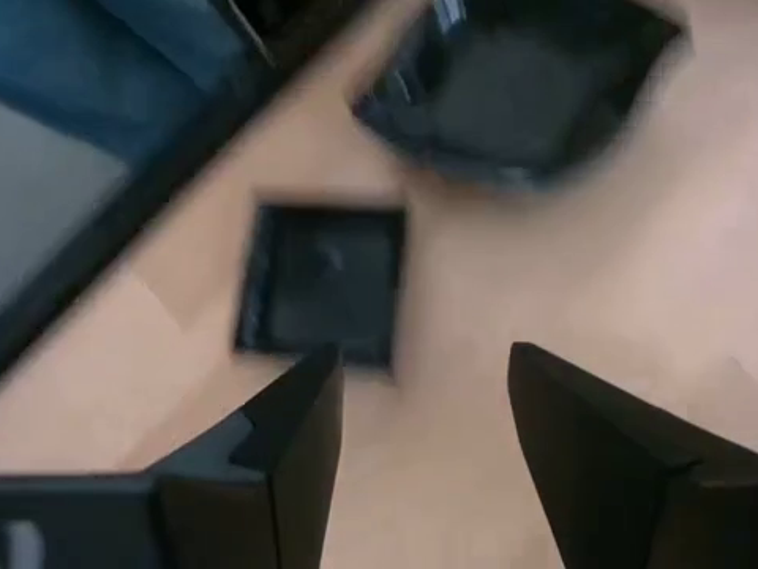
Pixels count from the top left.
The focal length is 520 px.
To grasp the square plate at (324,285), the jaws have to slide left.
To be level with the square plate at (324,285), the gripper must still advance 9cm.
